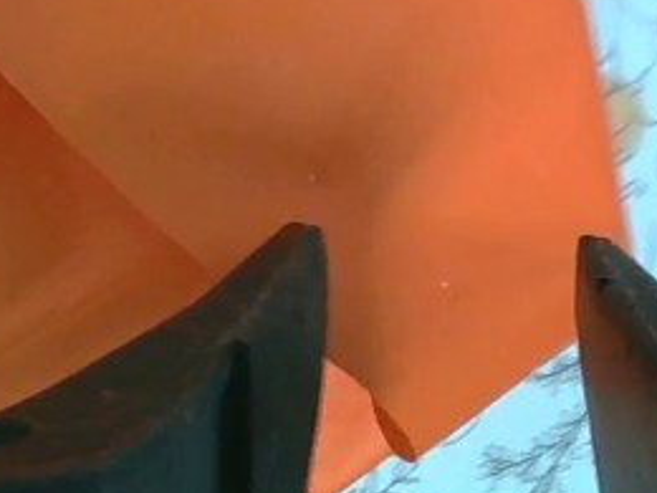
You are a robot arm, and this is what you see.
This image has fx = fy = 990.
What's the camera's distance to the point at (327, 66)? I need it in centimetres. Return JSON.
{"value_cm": 19.9}

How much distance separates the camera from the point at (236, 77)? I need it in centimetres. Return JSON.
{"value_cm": 19.4}

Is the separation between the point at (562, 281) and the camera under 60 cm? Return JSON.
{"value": true}

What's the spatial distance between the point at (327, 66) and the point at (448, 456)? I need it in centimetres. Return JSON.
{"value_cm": 10.2}

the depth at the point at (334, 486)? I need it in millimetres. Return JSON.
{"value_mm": 232}

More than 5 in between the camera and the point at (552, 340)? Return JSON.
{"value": true}

